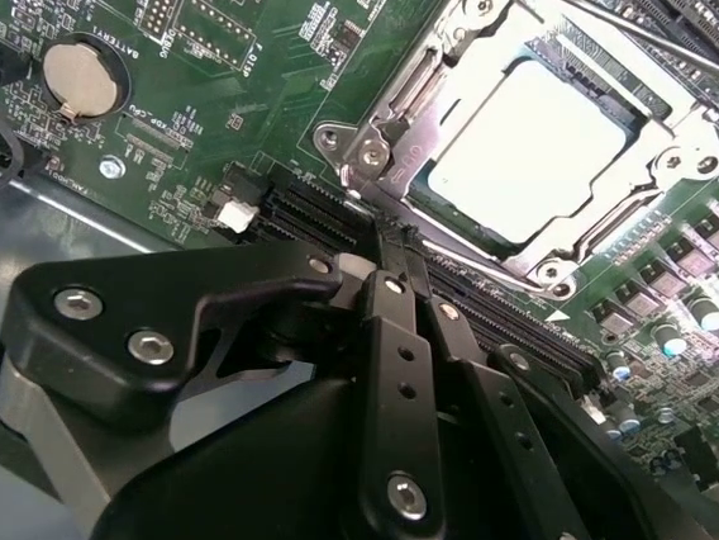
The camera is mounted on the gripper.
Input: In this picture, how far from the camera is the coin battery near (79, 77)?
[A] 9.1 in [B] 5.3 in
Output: [B]
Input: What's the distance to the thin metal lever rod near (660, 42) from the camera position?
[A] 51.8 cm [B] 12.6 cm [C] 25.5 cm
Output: [B]
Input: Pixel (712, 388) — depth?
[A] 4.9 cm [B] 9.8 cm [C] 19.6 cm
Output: [C]
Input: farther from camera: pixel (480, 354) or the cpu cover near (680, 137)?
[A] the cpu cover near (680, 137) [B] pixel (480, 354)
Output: [A]
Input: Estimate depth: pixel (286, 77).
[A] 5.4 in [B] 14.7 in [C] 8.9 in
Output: [A]
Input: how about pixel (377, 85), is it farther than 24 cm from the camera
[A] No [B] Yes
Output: [A]
